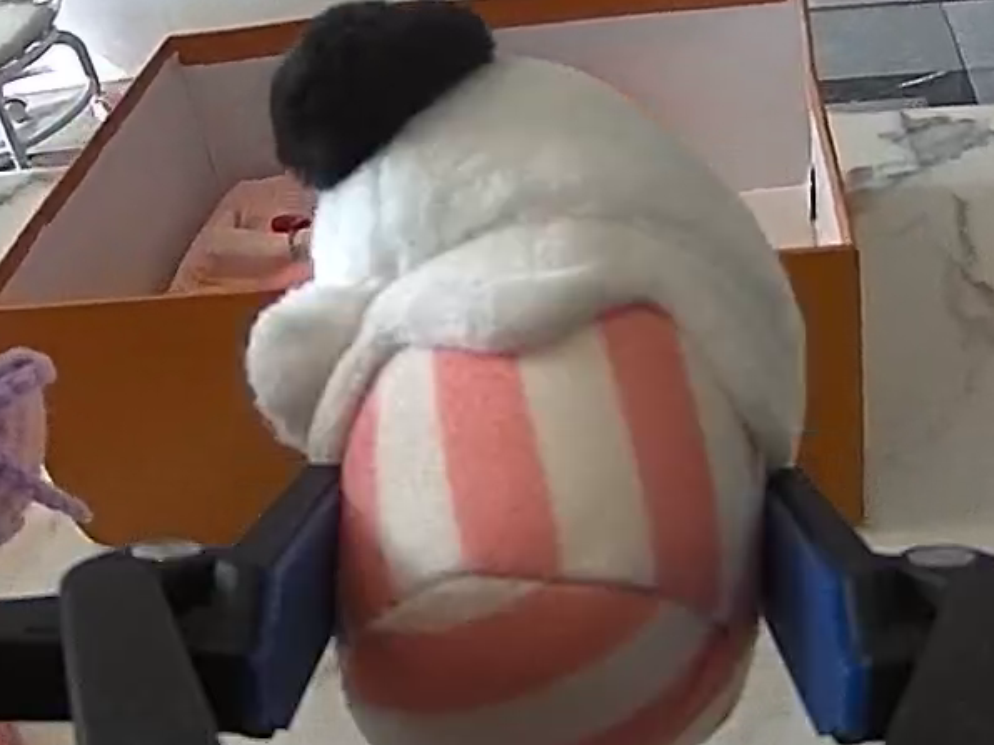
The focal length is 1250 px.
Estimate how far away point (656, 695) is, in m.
0.114
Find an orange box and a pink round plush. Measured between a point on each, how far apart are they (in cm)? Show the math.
Orange box: at (157, 434), depth ≈ 40.9 cm
Pink round plush: at (546, 539), depth ≈ 11.1 cm
Difference in the image plane ≈ 14.5 cm
Depth difference = 40.9 - 11.1 = 29.8 cm
Total distance = sqrt(difference in the image plane^2 + depth difference^2) = sqrt(14.5^2 + 29.8^2) = 33.1 cm
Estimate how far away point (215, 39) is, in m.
0.559
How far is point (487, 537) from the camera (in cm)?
11.2
